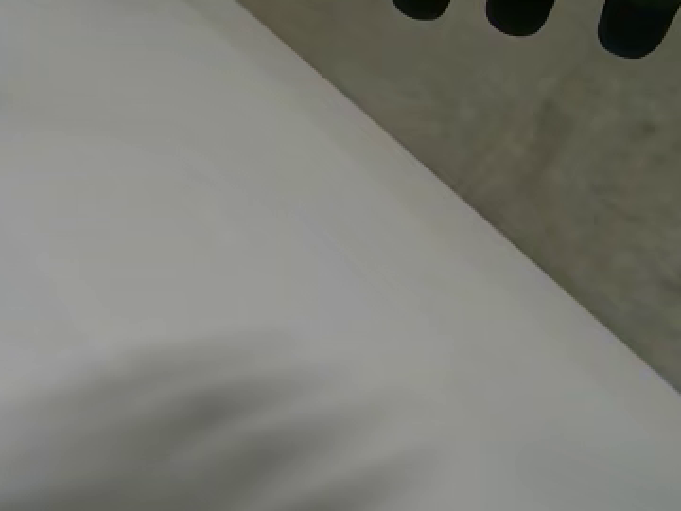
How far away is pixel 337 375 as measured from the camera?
0.316m

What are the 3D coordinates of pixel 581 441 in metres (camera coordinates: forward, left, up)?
(0.420, -0.133, -0.104)

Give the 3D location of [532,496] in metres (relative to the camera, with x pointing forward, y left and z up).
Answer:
(0.333, -0.085, -0.107)

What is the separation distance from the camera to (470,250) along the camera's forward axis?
603 millimetres

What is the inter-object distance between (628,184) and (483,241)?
138 mm

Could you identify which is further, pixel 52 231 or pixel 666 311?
pixel 666 311

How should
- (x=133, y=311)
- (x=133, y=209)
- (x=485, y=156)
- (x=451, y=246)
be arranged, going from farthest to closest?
(x=485, y=156)
(x=451, y=246)
(x=133, y=209)
(x=133, y=311)

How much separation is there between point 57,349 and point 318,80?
61.4 centimetres

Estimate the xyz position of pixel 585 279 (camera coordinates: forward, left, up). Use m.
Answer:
(0.693, -0.221, -0.022)

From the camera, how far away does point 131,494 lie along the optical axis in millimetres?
201

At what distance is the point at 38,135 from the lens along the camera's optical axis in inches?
13.05

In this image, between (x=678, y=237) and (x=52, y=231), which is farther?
(x=678, y=237)

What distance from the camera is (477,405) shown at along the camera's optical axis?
375mm

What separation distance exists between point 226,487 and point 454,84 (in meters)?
0.602

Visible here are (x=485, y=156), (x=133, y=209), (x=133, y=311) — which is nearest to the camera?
(x=133, y=311)

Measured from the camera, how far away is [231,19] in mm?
785

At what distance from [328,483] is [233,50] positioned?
505mm

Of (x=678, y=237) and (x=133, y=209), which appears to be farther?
(x=678, y=237)

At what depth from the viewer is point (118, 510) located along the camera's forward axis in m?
0.194

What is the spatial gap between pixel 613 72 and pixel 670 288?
0.195m

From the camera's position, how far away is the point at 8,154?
30.3cm

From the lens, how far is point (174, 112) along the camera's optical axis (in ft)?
1.497

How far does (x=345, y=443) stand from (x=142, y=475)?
93mm
